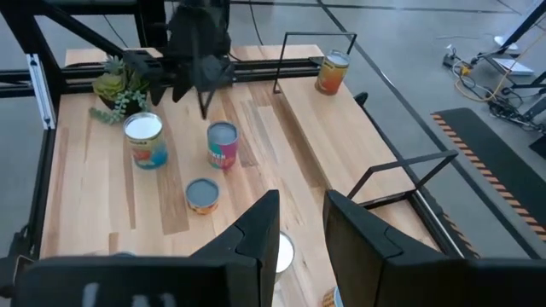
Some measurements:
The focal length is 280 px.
**Question:** If a horizontal line sweeps up the photo from its bottom edge, which would it touch first, the orange can at (334, 67) or the silver-topped can at (142, 124)?
**Answer:** the silver-topped can

**Question:** Which of the silver-topped can at (142, 124) or the orange can at (334, 67) does not have the other one to its right, from the camera's view?
**Answer:** the orange can

**Question:** Measuring each object's horizontal distance from the right edge of the image, which is farther, the silver-topped can at (142, 124) or the orange can at (334, 67)?
**Answer:** the silver-topped can

